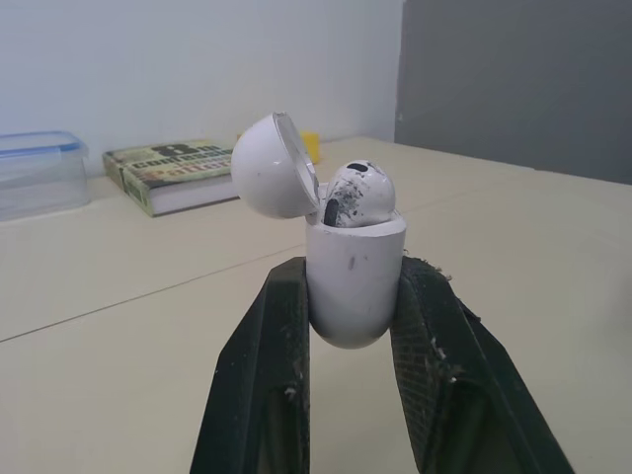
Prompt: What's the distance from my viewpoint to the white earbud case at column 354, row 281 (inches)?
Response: ~3.0 in.

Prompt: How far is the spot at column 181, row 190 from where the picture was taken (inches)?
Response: ~16.9 in.

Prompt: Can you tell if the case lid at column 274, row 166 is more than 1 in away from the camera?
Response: Yep.

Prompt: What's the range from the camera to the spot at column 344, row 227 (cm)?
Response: ~7.5 cm.

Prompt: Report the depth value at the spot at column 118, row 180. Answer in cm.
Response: ~51.3 cm.

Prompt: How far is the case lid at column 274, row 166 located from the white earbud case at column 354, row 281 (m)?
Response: ~0.027 m.

